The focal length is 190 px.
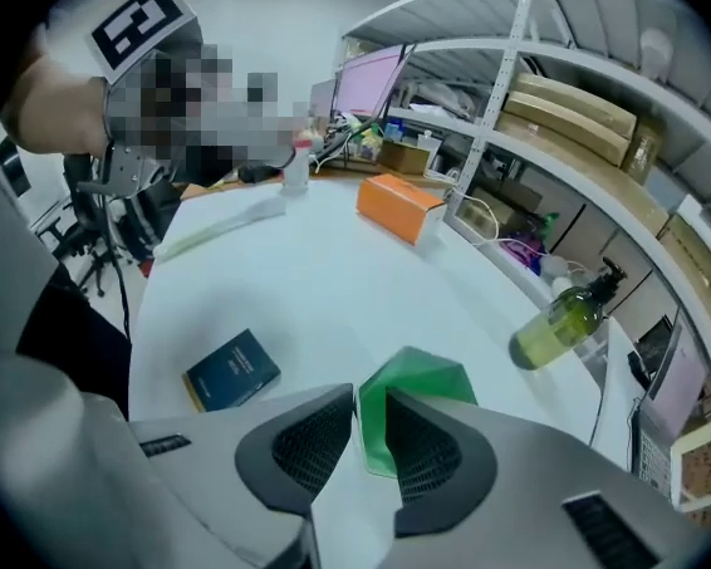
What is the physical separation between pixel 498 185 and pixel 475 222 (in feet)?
1.149

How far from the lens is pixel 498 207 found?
2.609ft

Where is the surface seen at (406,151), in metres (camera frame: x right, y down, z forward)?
(0.227, -0.616, 0.756)

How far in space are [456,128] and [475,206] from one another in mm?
416

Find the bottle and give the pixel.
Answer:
(560,322)

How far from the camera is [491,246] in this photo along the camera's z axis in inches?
30.84

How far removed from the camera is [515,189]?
0.817 m

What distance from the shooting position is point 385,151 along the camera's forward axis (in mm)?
824

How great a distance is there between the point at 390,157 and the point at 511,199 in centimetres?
73.3

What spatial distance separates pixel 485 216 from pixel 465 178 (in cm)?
21.9

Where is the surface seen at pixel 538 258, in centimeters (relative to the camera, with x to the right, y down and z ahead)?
(94.5, -14.8, 74.0)

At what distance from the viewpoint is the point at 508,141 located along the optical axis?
1.745 feet

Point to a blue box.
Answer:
[231,369]

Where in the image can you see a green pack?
(416, 387)

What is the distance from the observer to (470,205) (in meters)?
0.873

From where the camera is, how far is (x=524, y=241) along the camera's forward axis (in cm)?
80.5

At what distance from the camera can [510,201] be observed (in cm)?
84.1
